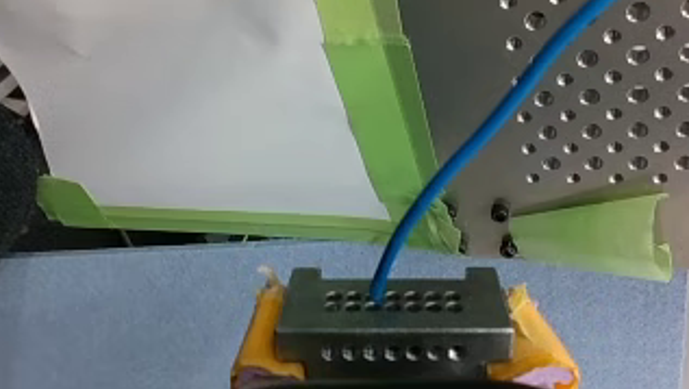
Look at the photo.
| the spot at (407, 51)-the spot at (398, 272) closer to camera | the spot at (407, 51) |
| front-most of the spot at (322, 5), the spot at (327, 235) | the spot at (322, 5) |
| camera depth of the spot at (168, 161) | 44.5 cm |
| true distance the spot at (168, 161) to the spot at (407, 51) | 20.4 cm |
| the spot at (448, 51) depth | 30.3 cm |
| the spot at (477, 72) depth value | 30.6 cm |
